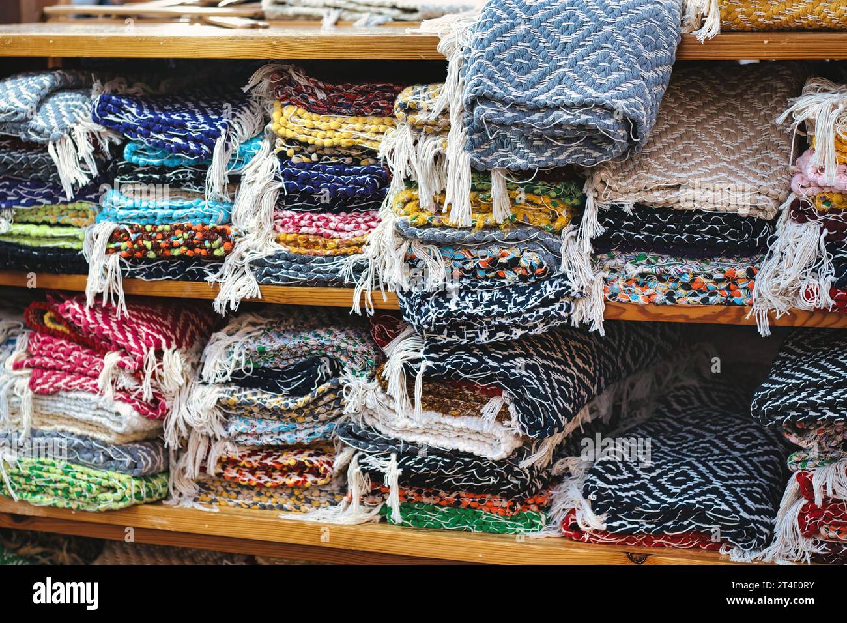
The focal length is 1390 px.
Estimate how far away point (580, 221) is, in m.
2.294
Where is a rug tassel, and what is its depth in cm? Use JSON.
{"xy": [398, 364], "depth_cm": 232.0}
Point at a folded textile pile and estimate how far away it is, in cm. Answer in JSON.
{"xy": [477, 423], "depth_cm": 232.9}
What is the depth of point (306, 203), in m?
2.367
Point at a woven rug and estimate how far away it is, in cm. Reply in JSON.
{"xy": [533, 368], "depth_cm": 229.1}
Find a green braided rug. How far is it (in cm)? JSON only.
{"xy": [464, 519], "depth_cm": 239.6}
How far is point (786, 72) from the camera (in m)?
2.285
